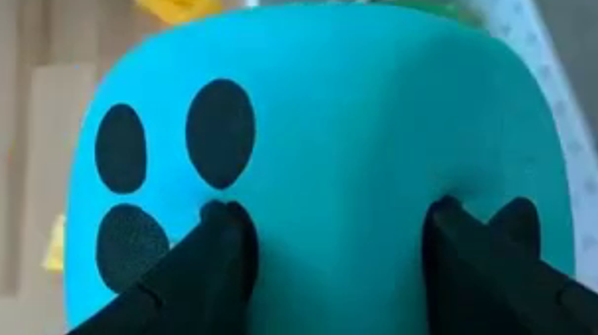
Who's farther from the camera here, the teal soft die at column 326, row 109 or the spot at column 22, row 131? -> the spot at column 22, row 131
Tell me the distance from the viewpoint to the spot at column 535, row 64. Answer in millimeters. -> The depth is 320mm.
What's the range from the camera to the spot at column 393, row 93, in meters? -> It's about 0.095m away.
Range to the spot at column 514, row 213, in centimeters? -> The depth is 11.8cm.
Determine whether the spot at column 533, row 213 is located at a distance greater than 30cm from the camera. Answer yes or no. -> no
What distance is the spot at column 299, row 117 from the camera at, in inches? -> Depth: 3.7in.
